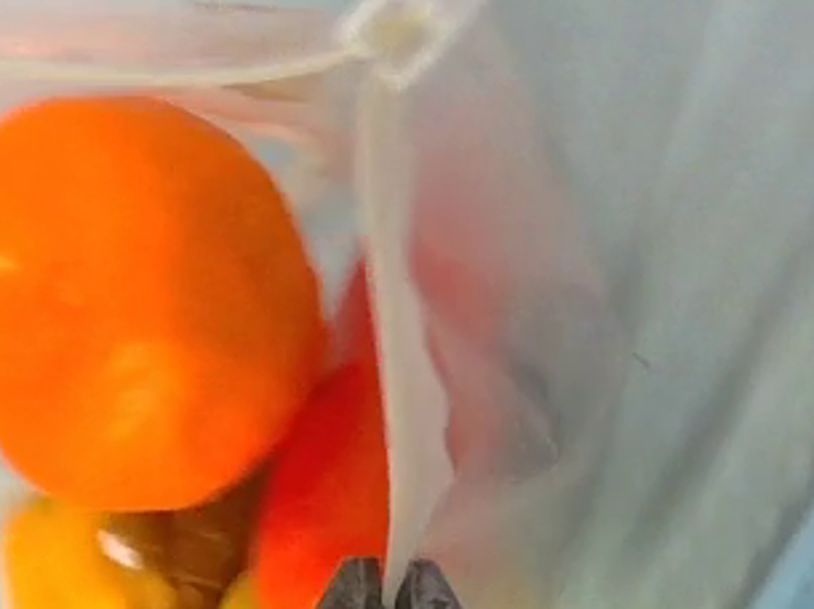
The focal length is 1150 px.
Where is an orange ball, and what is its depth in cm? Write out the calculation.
Location: (124, 276)
Edge pixels: (19, 112), (228, 488)
Size in pixels = √((228 − 19)² + (488 − 112)²) = 430 px
Actual size ≈ 7.5 cm
Depth = focal length × actual size / size in pixels = 1150 × 7.5 / 430 = 20.1 cm
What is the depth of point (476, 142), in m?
0.34
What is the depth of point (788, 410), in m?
0.30
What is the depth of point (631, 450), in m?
0.32
